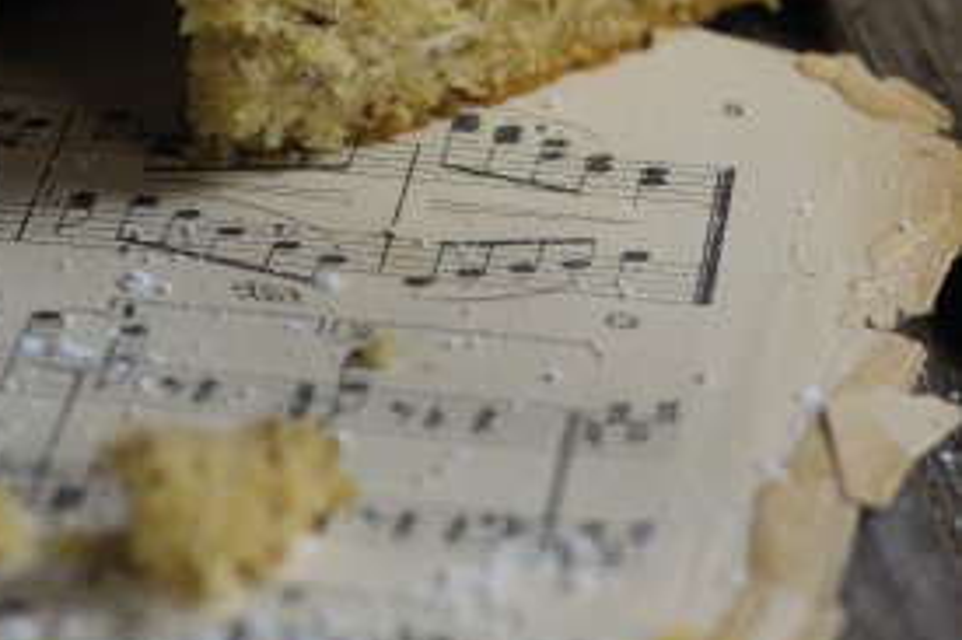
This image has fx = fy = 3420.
the crumb on wooden table seen at (x=225, y=501) to the spot at (x=771, y=606) straight line - 6.1 centimeters.
nearer item, the crumb on wooden table seen at (x=225, y=501) vs the spot at (x=428, y=194) - The crumb on wooden table seen at (x=225, y=501).
dist the spot at (x=313, y=127) to the spot at (x=110, y=463) - 7.3 centimeters.
nearer to lens (the spot at (x=771, y=606) / the spot at (x=313, y=127)) - The spot at (x=771, y=606).
lens-to-spot at (x=110, y=463) distance - 39.1 centimeters.
